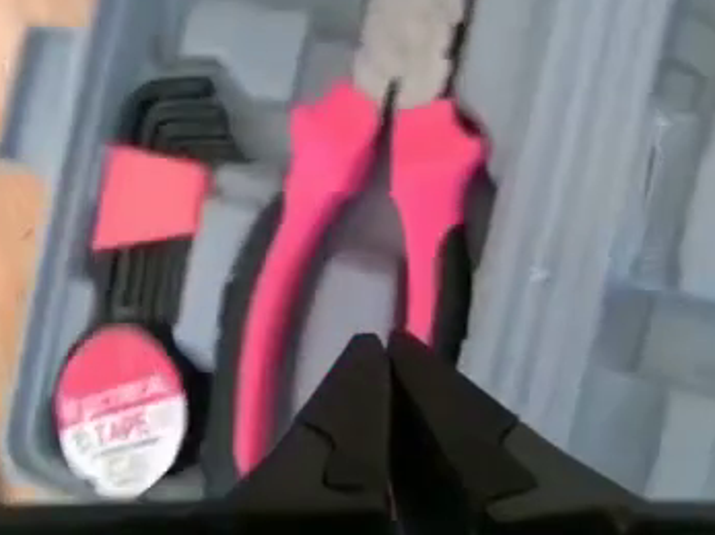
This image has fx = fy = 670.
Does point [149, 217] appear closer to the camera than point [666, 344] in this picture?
no
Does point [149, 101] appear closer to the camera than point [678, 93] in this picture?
no
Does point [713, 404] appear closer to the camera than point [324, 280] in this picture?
yes
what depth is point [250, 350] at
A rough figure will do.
155 mm
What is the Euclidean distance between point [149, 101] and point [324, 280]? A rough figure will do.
73 mm
